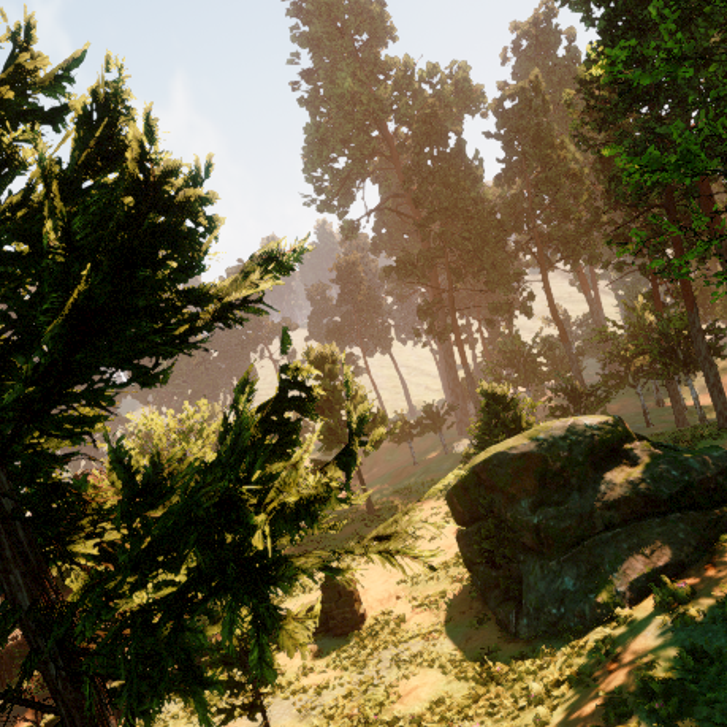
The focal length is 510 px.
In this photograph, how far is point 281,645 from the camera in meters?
2.89

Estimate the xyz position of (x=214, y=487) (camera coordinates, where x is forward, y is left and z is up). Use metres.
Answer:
(3.31, 0.99, -0.83)

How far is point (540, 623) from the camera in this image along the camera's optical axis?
40.3 feet

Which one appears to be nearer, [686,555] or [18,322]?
[18,322]

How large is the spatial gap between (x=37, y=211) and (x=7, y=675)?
26.4 meters

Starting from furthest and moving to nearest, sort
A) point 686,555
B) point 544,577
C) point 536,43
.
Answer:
point 536,43, point 544,577, point 686,555

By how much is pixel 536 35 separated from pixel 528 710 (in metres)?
66.3

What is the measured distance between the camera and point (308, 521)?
346 cm

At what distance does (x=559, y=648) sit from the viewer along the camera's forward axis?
1135 cm

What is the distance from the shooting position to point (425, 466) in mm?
44281

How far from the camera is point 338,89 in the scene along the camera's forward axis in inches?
1764

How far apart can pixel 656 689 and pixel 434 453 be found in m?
42.3

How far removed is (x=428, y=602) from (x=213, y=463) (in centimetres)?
1479

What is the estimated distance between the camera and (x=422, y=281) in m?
50.0

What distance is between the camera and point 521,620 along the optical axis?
41.7 ft

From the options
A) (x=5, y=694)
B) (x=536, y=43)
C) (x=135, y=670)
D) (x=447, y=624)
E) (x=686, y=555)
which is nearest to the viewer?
(x=135, y=670)

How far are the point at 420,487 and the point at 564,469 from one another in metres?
23.5

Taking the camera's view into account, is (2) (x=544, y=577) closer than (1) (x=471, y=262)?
Yes

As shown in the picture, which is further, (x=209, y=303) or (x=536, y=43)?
(x=536, y=43)

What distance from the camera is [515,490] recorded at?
13.6m

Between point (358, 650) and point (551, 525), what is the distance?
292 inches

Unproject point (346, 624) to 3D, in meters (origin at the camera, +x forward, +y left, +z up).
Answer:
(16.55, 0.59, -8.88)

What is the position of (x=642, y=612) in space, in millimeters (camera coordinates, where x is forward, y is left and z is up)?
(10554, -5988, -5367)
